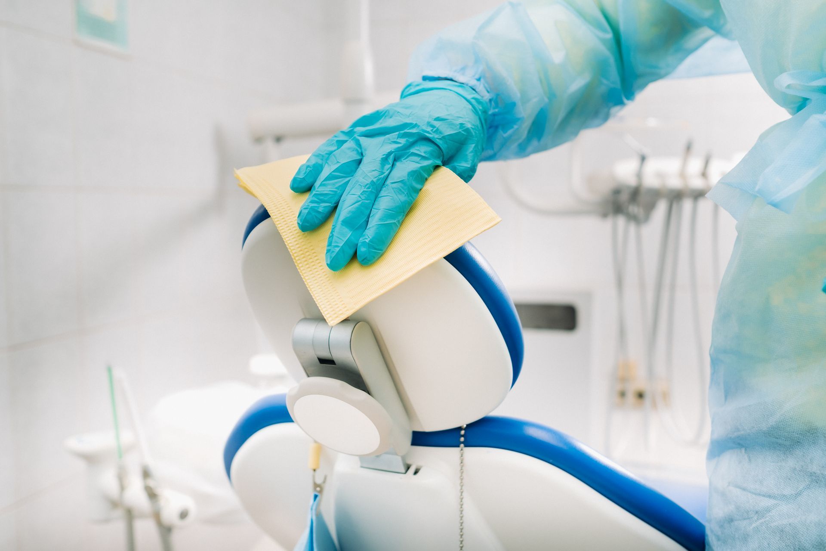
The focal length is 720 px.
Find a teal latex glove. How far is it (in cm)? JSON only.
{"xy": [387, 166], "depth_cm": 60.6}
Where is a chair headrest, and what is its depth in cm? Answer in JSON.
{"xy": [408, 328], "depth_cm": 57.3}
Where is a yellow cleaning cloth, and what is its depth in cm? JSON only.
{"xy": [404, 255], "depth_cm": 54.0}
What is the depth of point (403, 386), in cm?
61.2
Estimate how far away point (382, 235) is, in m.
0.550
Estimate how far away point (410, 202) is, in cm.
57.7
